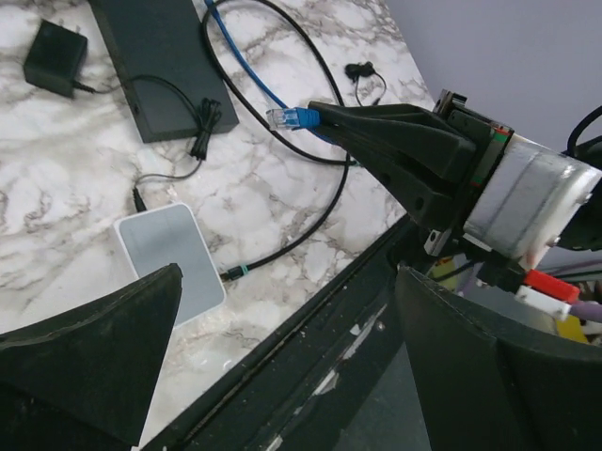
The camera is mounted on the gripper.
range to the small adapter located at (55, 58) from gripper tips: 29 centimeters
